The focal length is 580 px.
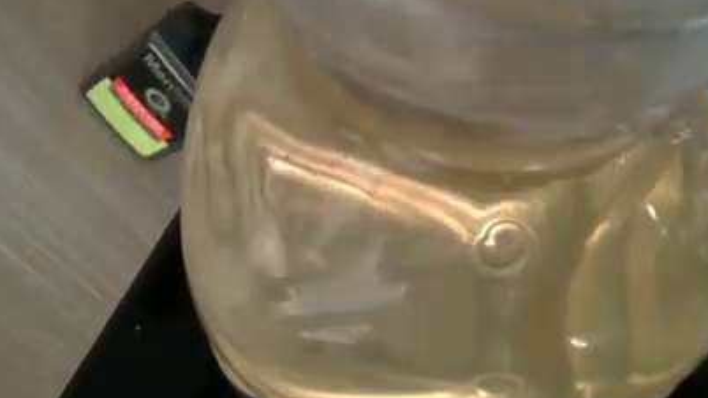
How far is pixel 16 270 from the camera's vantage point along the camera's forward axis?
1.018 feet

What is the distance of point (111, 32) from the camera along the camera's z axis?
1.199 feet

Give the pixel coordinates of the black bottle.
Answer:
(154, 88)

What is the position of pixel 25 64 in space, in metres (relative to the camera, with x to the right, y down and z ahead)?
(-0.187, -0.077, 0.326)

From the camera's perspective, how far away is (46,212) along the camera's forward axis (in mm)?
324

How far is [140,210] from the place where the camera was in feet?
1.189

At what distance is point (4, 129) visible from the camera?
31.5 centimetres

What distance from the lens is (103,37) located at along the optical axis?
0.361m

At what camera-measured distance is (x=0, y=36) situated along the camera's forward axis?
0.319 meters

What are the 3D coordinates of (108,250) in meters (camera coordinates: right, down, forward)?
(-0.145, 0.031, 0.345)

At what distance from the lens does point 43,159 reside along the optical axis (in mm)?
326
